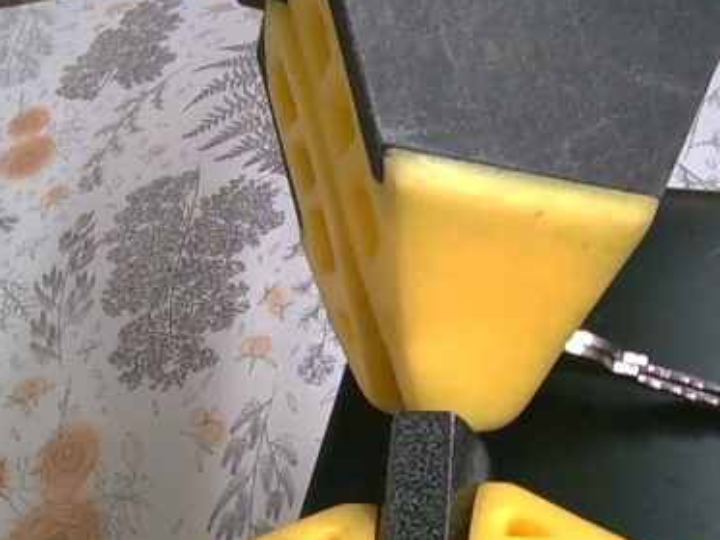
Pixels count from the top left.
Looking through the camera, the dark padlock at pixel (425, 537) is about 0.080 m away.
The difference in camera distance, the spot at pixel (16, 307) minus the spot at pixel (655, 444), is 0.292 m.
The camera is separated from the silver key at pixel (657, 369) by 0.136 m.
In the real scene, the dark padlock at pixel (425, 537) and the spot at pixel (24, 172) are separated by 0.488 m, point to point.
Of the spot at pixel (176, 157) and the spot at pixel (452, 112), the one sitting further away is the spot at pixel (176, 157).
In camera coordinates, the spot at pixel (24, 172) has a depth of 0.502 m.
